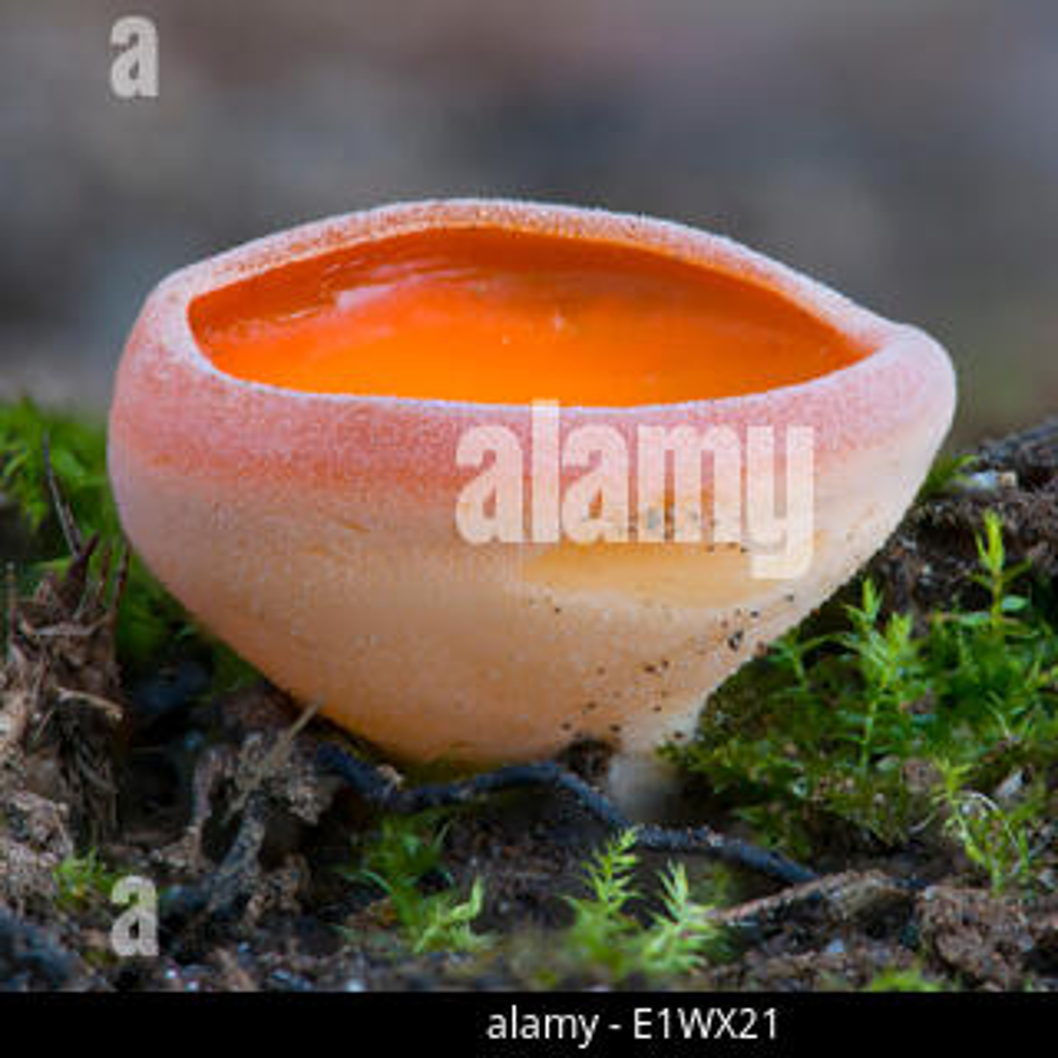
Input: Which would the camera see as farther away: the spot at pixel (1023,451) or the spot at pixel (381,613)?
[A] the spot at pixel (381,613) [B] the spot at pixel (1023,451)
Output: B
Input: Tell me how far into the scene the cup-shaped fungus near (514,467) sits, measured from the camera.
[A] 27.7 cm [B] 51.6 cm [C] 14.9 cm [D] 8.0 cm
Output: D
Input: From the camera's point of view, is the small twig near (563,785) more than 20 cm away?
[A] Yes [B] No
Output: B
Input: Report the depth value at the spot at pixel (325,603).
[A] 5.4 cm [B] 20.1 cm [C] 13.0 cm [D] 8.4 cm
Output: D
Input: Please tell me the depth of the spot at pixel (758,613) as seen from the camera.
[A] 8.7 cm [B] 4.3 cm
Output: A
